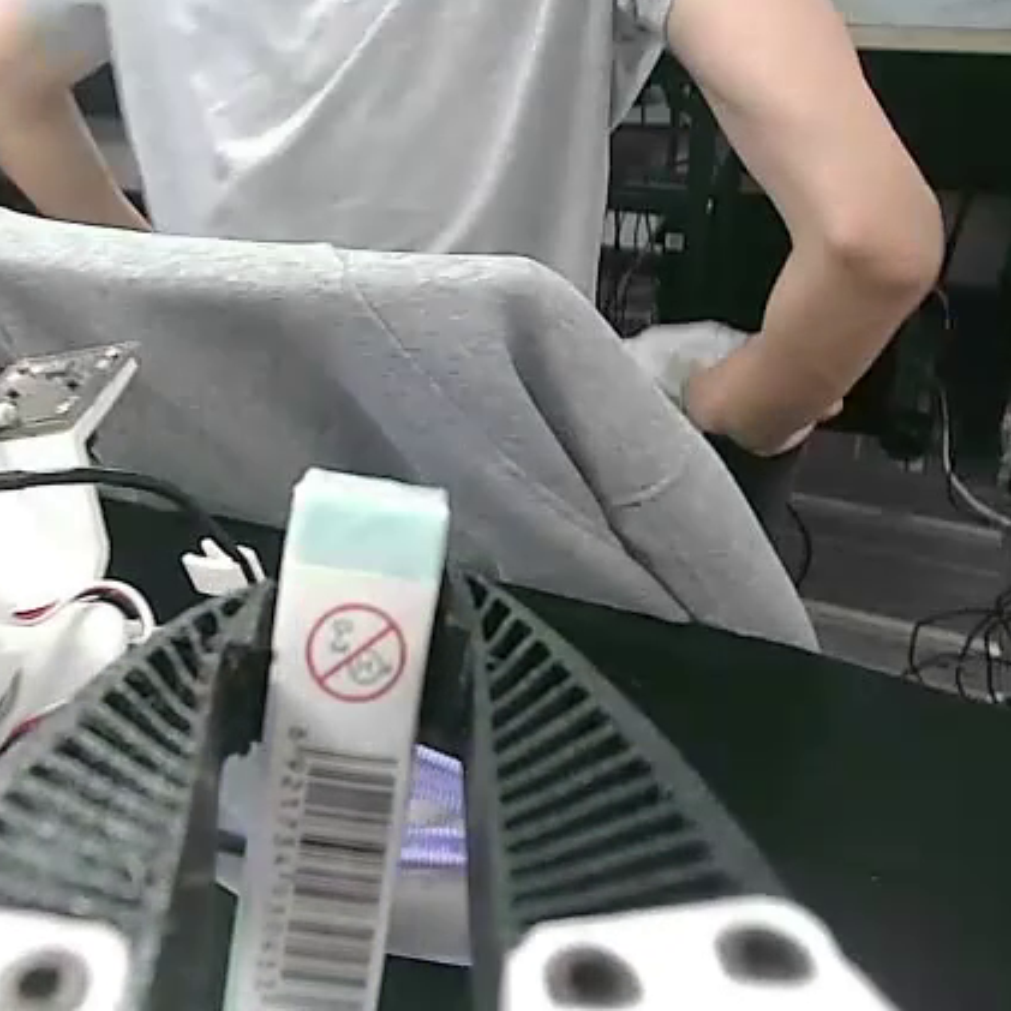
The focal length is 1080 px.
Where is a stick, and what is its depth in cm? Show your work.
Location: (337, 781)
Edges: (262, 738), (411, 760)
Apparent size = sqrt((411 - 262)^2 + (760 - 738)^2) = 151 px
Real size: about 1.8 cm
Depth = focal length * real size / apparent size = 1080 * 1.8 / 151 = 12.9 cm
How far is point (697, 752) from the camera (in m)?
0.49
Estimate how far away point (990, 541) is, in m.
1.62
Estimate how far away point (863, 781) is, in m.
0.47
